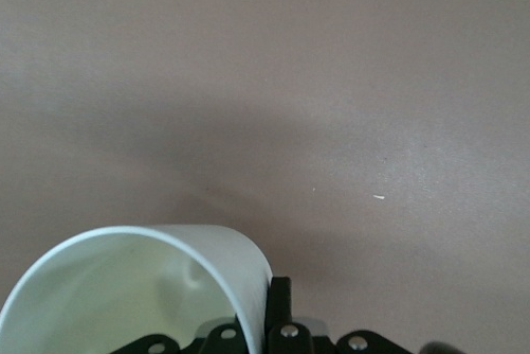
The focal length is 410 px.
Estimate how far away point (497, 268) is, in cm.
23.6
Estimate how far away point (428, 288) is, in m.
0.237
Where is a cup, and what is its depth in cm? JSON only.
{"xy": [114, 285], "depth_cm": 16.7}
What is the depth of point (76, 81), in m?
0.252
